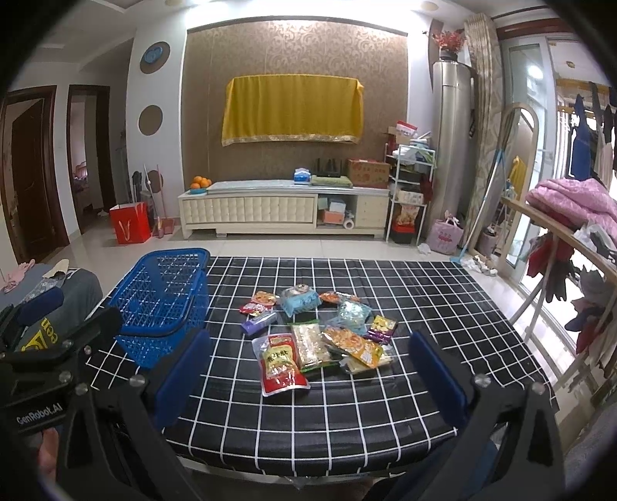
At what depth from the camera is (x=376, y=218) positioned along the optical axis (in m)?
1.871

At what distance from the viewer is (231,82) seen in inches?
57.89

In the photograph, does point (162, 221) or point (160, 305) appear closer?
point (160, 305)

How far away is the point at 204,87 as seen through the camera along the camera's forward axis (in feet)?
4.989

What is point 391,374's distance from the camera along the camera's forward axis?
0.372m

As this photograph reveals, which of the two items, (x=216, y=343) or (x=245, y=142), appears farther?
(x=245, y=142)

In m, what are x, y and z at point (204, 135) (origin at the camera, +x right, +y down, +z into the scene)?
(-0.954, -1.149, 1.758)

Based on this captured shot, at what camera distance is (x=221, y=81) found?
1513mm

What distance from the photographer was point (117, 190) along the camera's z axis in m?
2.559

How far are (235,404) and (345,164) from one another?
200.9 centimetres

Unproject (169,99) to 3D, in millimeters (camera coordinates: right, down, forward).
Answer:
(-1294, -1504, 1507)

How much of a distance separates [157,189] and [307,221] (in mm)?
1517

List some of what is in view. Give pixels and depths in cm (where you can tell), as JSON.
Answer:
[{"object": "pink quilt", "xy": [575, 204]}, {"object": "red packet", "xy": [281, 366], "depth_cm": 36.6}]

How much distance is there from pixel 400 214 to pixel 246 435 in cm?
185.4

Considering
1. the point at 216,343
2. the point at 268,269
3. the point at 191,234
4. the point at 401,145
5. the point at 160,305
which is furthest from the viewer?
the point at 191,234

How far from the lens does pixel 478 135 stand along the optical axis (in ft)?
4.666

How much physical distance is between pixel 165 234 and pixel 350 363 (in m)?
2.155

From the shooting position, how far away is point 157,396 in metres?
0.059
